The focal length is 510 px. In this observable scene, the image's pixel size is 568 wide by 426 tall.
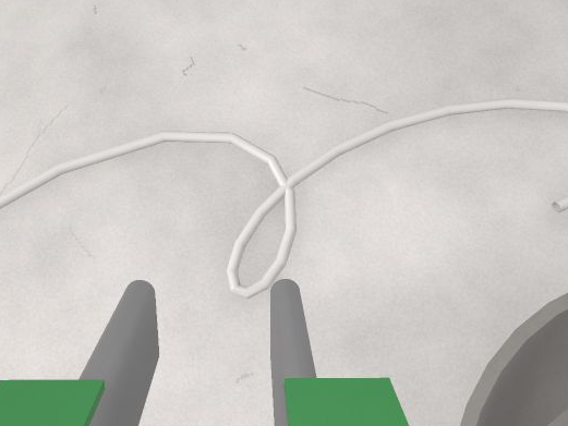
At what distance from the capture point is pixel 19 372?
144 mm

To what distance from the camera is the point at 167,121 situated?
0.562 ft

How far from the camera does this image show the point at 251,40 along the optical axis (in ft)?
0.60

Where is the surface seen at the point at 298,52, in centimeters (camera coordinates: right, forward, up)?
(0.5, 18.1, 5.7)

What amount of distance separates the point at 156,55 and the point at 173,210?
60 mm

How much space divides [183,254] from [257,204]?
1.10 inches

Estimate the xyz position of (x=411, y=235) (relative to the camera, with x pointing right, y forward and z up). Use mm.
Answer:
(39, 160, -7)

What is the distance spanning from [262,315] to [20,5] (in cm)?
14.8

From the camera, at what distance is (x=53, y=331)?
148 millimetres

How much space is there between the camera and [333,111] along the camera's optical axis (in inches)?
6.83

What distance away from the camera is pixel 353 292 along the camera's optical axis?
0.503 ft

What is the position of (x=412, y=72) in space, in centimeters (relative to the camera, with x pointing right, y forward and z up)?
(4.4, 17.9, 4.9)

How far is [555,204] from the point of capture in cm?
16.3

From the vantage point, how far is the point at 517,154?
169mm

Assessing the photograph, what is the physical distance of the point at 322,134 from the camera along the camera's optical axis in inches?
6.71
